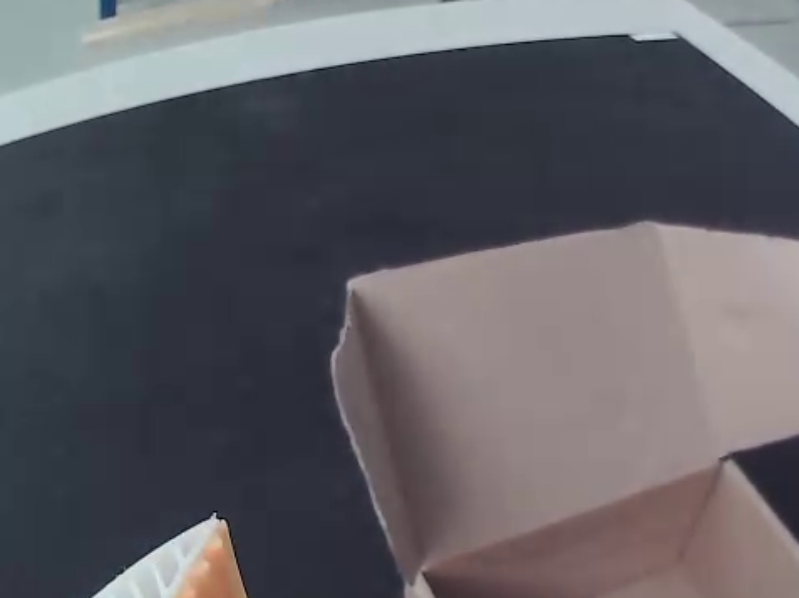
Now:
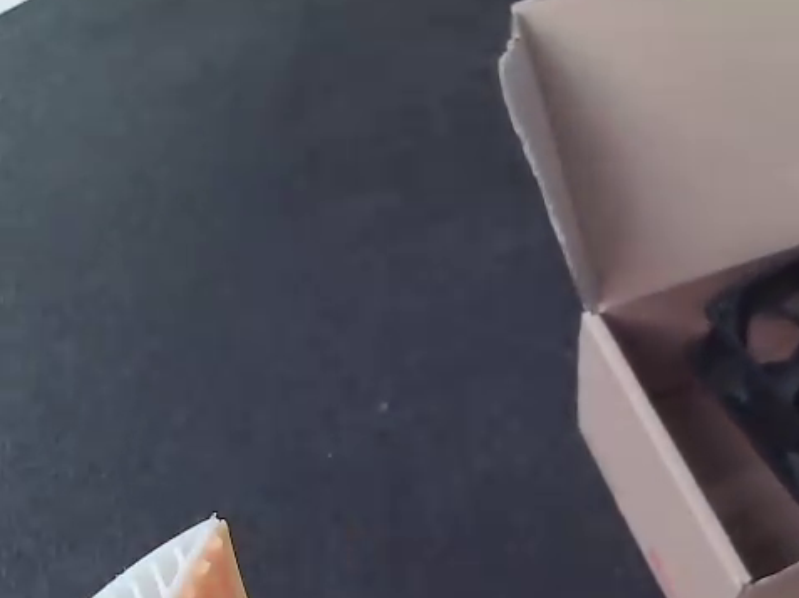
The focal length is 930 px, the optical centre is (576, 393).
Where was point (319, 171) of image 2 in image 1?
[174, 404]
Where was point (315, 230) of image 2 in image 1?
[171, 464]
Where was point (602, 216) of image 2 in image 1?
[425, 484]
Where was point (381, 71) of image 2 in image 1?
[232, 304]
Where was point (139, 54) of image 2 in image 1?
[15, 257]
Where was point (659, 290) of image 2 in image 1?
[477, 551]
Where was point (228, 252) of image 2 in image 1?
[93, 477]
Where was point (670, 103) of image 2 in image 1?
[491, 375]
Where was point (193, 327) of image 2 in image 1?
[64, 546]
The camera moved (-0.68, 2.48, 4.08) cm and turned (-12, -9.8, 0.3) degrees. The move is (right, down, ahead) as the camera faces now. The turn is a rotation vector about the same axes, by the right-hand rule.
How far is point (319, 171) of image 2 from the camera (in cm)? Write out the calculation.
Match in image 1: (174, 404)
Lens distortion: too large to triangulate
Depth by eye ~ 52.1 cm
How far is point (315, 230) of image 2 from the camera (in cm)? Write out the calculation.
Match in image 1: (171, 464)
Lens distortion: too large to triangulate
Depth by eye ~ 49.5 cm
